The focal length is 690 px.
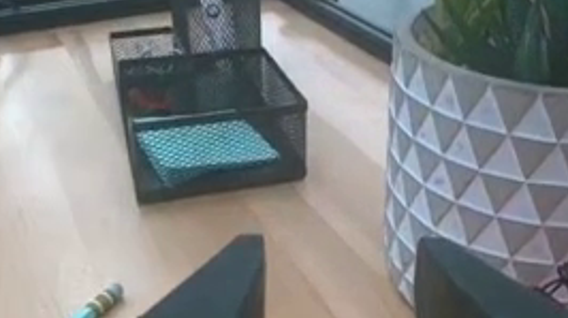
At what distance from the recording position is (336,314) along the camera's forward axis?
0.32m

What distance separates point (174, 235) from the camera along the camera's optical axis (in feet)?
1.24

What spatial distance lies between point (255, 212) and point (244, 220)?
0.036 feet

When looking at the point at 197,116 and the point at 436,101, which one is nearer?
the point at 436,101

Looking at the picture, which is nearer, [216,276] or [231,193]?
[216,276]

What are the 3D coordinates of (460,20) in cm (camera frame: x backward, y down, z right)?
(-26.9, -5.4, 6.8)

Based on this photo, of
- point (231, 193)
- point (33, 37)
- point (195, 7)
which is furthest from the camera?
point (33, 37)

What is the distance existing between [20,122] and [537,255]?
14.74 inches

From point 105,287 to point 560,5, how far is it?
9.39 inches

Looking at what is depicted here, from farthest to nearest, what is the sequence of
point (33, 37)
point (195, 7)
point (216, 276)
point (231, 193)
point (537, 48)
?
1. point (33, 37)
2. point (195, 7)
3. point (231, 193)
4. point (537, 48)
5. point (216, 276)

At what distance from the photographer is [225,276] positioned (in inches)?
3.52

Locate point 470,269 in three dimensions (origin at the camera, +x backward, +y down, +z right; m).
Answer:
(-0.092, 0.015, 0.025)

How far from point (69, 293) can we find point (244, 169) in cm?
13.0

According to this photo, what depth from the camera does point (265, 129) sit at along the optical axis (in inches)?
16.50

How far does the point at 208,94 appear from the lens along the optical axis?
1.607ft

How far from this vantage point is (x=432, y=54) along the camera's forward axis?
28.1cm

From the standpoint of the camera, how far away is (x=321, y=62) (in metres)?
0.59

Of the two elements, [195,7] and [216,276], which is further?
[195,7]

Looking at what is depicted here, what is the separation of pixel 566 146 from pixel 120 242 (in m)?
0.23

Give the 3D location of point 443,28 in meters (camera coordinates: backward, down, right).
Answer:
(-0.276, -0.052, 0.063)

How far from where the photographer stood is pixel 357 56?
600mm

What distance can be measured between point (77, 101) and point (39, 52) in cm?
12.0

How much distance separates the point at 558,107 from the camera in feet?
0.78
